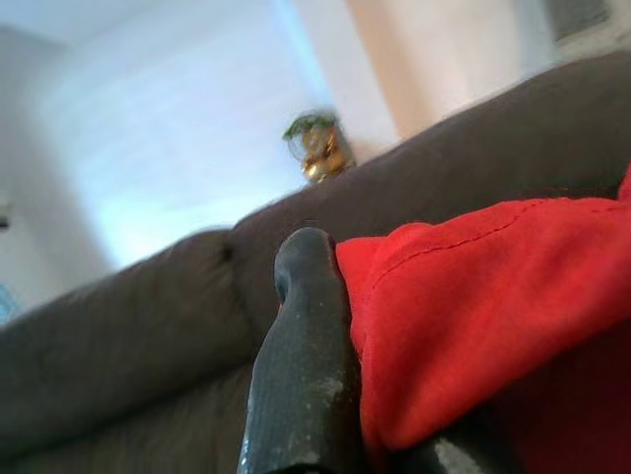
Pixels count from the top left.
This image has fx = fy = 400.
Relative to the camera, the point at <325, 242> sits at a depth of 0.09m.
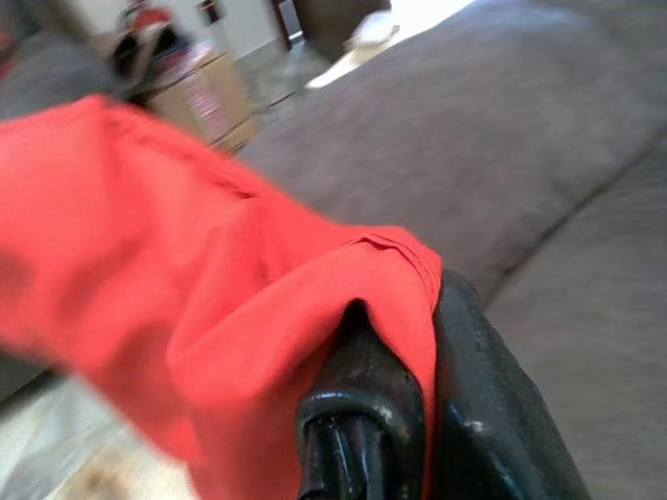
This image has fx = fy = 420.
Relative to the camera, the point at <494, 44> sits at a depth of 0.42m.
